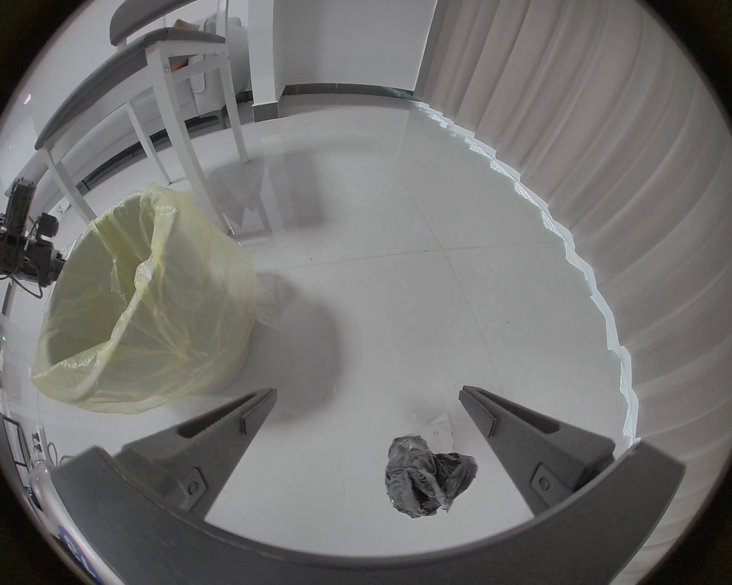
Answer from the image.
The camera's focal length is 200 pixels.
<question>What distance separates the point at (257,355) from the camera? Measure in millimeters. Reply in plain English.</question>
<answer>The distance from the camera to the point at (257,355) is 299 mm.</answer>
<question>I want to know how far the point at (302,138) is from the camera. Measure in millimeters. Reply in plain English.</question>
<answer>The point at (302,138) appears at a camera distance of 676 mm.</answer>
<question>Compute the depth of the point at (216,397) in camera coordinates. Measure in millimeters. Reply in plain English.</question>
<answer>The z-distance from the camera to the point at (216,397) is 256 mm.</answer>
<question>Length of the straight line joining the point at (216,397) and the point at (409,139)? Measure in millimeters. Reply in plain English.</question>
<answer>The real-world distance between the point at (216,397) and the point at (409,139) is approximately 1153 mm.</answer>
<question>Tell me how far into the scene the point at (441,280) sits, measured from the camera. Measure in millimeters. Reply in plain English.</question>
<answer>In this image, the depth of the point at (441,280) is roughly 416 mm.</answer>
